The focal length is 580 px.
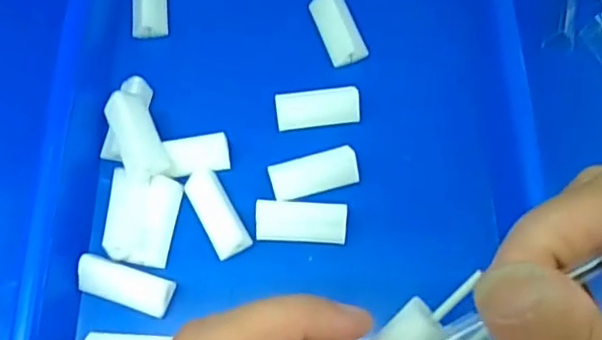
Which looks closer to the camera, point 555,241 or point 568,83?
point 555,241

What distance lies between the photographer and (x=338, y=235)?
29.3 centimetres

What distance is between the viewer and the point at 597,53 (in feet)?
1.125

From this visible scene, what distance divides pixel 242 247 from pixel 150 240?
46mm

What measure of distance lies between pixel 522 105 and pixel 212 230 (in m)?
0.173

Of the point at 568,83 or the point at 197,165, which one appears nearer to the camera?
the point at 197,165

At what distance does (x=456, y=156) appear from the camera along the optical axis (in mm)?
302

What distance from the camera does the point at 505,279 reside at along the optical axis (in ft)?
0.413

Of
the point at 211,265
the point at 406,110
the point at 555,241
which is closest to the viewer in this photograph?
the point at 555,241

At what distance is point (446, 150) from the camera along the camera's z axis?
30.6 centimetres

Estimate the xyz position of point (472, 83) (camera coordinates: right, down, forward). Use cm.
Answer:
(9.4, -4.7, 31.6)

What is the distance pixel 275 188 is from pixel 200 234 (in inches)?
1.77

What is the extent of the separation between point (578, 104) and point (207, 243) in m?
0.229

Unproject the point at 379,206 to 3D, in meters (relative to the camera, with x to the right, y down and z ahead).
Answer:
(0.041, 0.019, 0.300)

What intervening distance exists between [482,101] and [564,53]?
7.8 centimetres

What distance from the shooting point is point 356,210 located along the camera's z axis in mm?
301

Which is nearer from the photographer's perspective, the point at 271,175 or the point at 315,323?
the point at 315,323

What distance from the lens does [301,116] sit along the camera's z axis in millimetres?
321

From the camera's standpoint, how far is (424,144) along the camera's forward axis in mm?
311

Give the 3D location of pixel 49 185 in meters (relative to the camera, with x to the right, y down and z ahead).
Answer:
(-0.123, 0.008, 0.284)

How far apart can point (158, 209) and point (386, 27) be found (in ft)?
0.549

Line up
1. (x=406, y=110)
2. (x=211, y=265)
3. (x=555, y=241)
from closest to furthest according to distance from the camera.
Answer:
(x=555, y=241) < (x=211, y=265) < (x=406, y=110)

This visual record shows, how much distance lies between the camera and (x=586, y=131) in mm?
340
